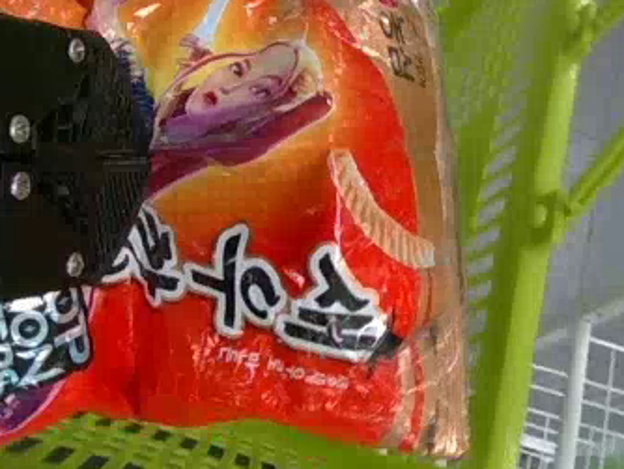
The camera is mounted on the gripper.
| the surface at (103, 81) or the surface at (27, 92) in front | the surface at (27, 92) |
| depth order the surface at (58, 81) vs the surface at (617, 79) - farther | the surface at (617, 79) |
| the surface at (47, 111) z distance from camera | 139 millimetres |
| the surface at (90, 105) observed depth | 155 millimetres |
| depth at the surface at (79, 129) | 153 millimetres |
